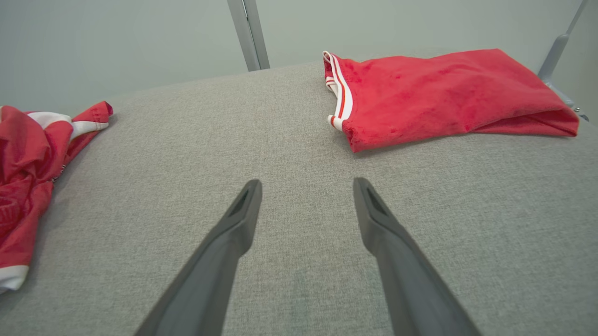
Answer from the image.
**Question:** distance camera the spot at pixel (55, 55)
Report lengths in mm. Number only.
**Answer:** 610

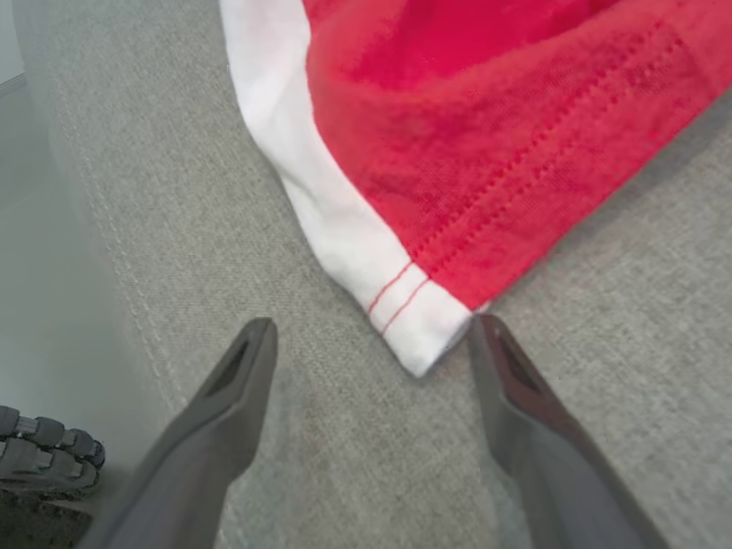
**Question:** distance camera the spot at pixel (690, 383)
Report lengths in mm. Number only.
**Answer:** 93

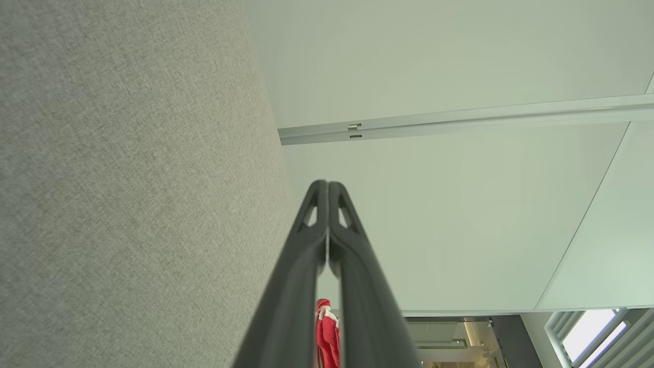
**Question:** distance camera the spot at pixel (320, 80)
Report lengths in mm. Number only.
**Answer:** 681

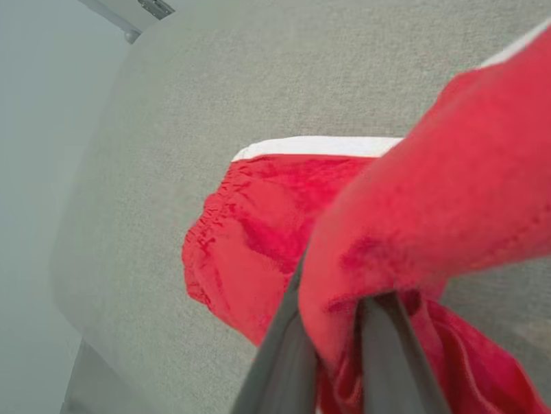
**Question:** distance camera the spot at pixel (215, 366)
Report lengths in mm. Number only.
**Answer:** 236

